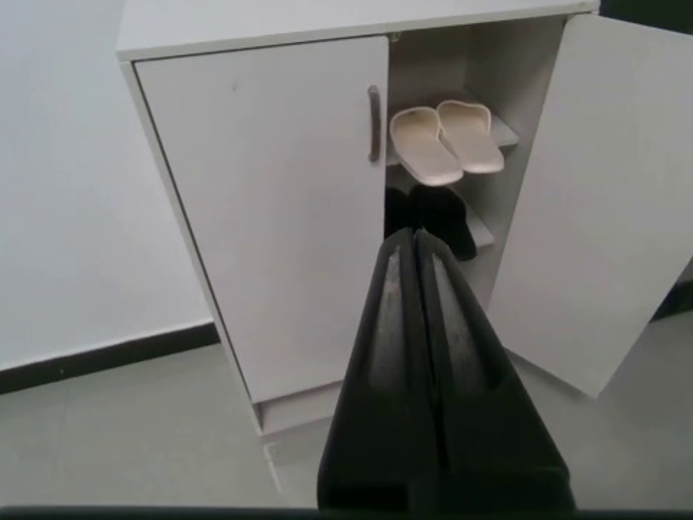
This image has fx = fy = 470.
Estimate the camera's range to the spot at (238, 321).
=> 722 millimeters
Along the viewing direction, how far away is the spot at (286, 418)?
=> 1017 millimeters
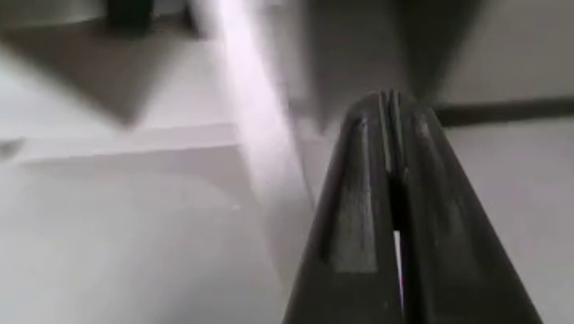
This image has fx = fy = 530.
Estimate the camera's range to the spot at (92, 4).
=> 672 millimeters
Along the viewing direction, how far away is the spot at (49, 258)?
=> 995 millimeters
